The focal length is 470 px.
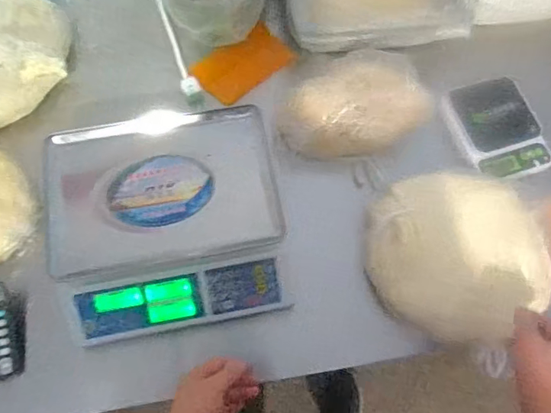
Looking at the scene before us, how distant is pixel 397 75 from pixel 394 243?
308 mm

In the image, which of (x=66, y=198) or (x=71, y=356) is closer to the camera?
(x=66, y=198)

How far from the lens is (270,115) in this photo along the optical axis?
0.838 meters

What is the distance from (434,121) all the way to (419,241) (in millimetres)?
383

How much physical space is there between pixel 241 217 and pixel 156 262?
14.6cm

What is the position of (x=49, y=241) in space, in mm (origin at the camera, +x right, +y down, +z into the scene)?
(-318, 49, 666)

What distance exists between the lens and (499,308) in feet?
2.385

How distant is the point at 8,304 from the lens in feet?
2.367

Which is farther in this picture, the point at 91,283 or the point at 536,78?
the point at 536,78

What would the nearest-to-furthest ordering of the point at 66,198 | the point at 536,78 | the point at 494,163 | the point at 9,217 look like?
the point at 66,198 → the point at 9,217 → the point at 494,163 → the point at 536,78

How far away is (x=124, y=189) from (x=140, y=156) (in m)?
0.054

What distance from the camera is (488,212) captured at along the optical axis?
0.732 metres

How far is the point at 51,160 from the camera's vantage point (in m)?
0.676

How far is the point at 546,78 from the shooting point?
3.107 ft

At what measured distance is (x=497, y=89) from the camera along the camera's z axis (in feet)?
2.792

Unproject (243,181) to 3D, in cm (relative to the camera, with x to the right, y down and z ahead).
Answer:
(-4.8, -3.7, 69.8)

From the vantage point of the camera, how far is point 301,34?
844mm

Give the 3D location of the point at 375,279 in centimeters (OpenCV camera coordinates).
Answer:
(15.7, 11.4, 74.8)

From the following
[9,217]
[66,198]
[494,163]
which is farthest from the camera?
[494,163]

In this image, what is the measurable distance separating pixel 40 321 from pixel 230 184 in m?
0.383

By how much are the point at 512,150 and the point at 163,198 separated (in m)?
0.604

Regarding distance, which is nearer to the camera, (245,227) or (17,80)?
(245,227)

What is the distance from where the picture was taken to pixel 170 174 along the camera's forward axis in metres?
0.709
